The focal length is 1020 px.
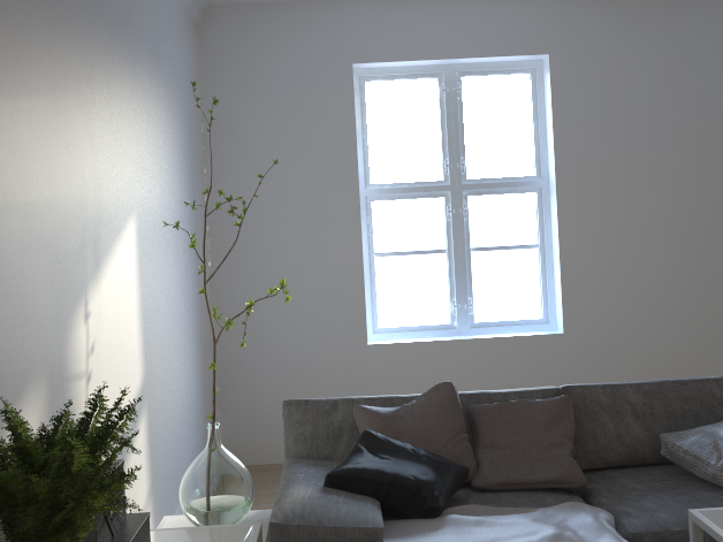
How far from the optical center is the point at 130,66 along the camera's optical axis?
13.4ft

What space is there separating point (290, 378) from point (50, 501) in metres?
4.26

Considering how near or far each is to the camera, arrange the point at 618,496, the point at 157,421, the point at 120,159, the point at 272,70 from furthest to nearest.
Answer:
the point at 272,70 → the point at 157,421 → the point at 120,159 → the point at 618,496

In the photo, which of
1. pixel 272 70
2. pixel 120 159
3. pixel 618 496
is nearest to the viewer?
pixel 618 496

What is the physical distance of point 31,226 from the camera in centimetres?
267

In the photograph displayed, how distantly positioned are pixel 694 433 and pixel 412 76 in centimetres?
337

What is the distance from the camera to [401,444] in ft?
11.8

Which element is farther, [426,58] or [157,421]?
[426,58]

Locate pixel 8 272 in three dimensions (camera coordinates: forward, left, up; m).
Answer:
(2.47, 0.85, 0.00)

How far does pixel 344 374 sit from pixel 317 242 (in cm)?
82

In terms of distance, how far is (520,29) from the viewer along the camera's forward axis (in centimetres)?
617

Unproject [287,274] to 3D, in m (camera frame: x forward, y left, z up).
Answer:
(6.20, 0.45, -0.02)

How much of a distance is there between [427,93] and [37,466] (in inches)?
185

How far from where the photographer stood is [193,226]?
5.63m

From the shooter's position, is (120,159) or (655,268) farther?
(655,268)

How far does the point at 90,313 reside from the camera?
10.6ft

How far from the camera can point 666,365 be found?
6.27 meters

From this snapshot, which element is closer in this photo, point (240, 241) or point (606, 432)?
point (606, 432)

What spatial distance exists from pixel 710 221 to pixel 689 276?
37cm

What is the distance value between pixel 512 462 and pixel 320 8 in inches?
134

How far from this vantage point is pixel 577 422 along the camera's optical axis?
396 cm

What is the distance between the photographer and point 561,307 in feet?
20.6

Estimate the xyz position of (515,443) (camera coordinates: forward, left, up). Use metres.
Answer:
(3.79, -0.57, -0.64)
